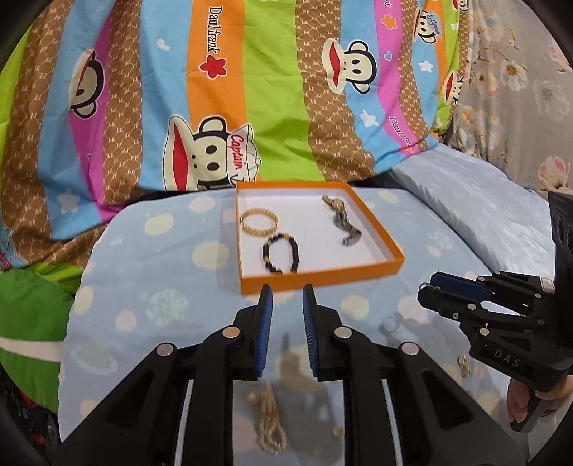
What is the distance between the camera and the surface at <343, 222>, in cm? about 34.2 centimeters
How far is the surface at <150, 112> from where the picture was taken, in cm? about 35.6 centimeters
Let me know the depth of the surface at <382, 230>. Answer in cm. about 30.6 centimeters
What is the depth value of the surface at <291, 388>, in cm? about 16.2 centimeters
